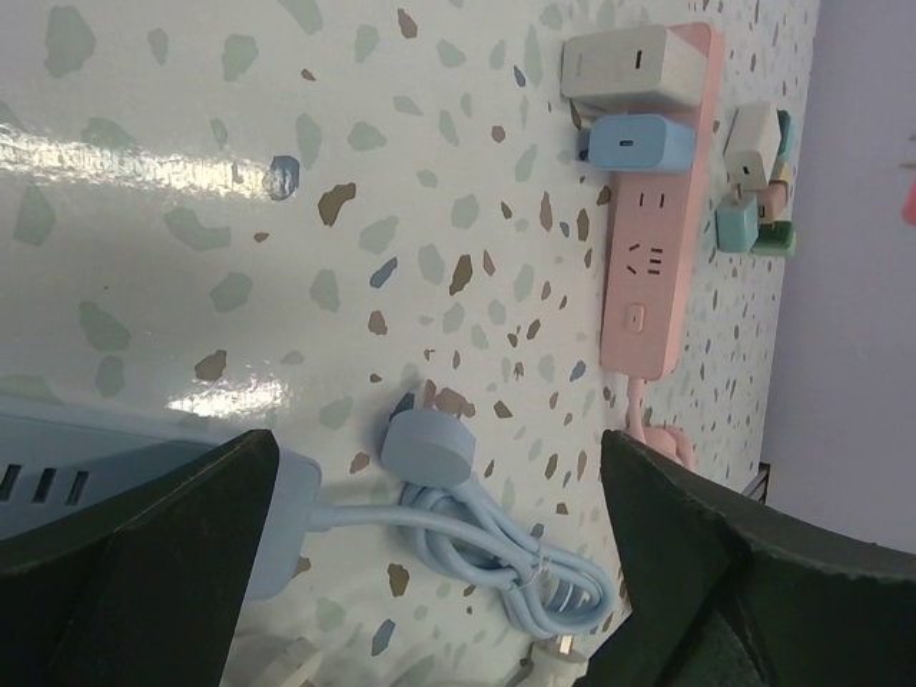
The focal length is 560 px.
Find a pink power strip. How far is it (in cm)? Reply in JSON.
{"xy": [660, 206], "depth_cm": 32.4}
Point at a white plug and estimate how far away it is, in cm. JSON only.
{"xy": [644, 65], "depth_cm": 26.3}
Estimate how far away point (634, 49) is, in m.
0.26
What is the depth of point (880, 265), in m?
0.71
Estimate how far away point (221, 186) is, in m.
0.17
